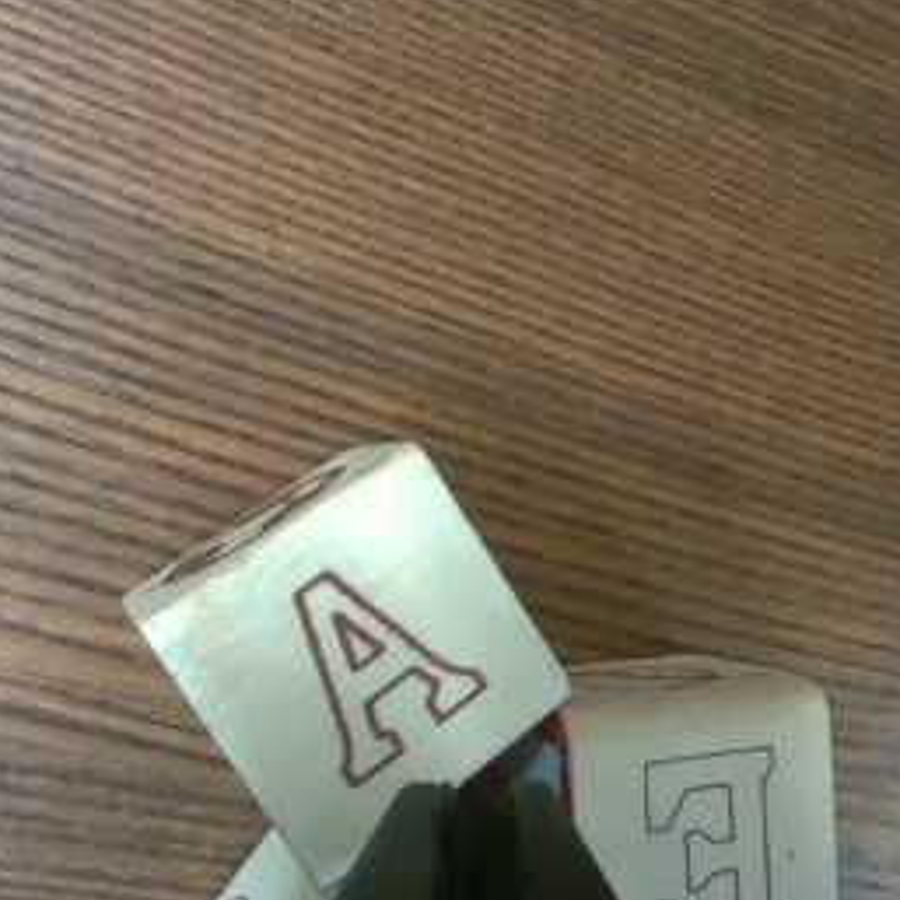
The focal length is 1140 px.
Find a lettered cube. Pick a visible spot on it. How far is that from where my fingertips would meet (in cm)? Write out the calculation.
Where the fingertips would meet: pixel (477, 843), depth ≈ 9.5 cm
Lettered cube: pixel (341, 635), depth ≈ 10.2 cm
Ahead = object depth - fingertip depth = 10.2 - 9.5 = 0.7 cm
Right of the fingertips ≈ -1.2 cm
Down from the fingertips ≈ -1.6 cm
Total distance = √(ahead² + right² + down²) = √(0.7² + (-1.2)² + (-1.6)²) = 2.1 cm
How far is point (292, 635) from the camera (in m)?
0.101
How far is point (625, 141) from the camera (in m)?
0.150
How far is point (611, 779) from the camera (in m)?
0.110
